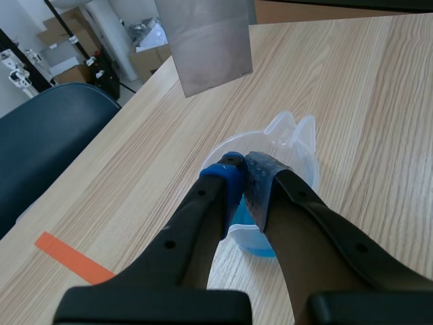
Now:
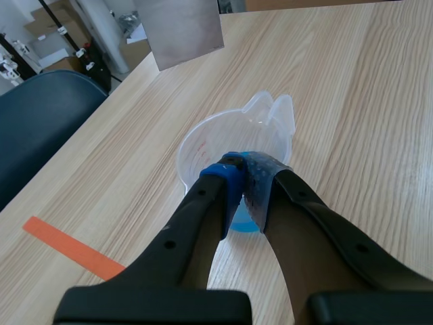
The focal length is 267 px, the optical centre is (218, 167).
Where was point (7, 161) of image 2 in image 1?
[19, 173]
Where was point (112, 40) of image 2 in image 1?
[122, 49]
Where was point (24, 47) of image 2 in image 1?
[36, 55]
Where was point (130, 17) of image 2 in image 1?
[139, 26]
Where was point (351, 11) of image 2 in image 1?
[368, 24]
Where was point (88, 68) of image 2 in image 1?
[98, 76]
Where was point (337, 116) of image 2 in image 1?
[358, 134]
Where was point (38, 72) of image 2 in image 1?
[49, 80]
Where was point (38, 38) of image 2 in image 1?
[50, 47]
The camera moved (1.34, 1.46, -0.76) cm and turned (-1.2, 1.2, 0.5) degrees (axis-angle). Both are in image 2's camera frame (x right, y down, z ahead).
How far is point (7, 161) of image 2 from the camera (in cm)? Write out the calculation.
In image 1: (19, 173)
Lens distortion: small
Corrected for the turn = (19, 173) rotated by (1.2, -1.2, -0.5) degrees = (10, 169)
Shift in y = 169 - 161 = 8 px, too small to triangulate
Estimated depth ≈ 44.9 cm
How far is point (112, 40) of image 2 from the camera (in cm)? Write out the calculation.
In image 1: (122, 49)
Lens distortion: small
Corrected for the turn = (122, 49) rotated by (1.2, -1.2, -0.5) degrees = (114, 42)
Shift in x = 114 - 112 = 2 px, too small to triangulate
Estimated depth ≈ 202.1 cm
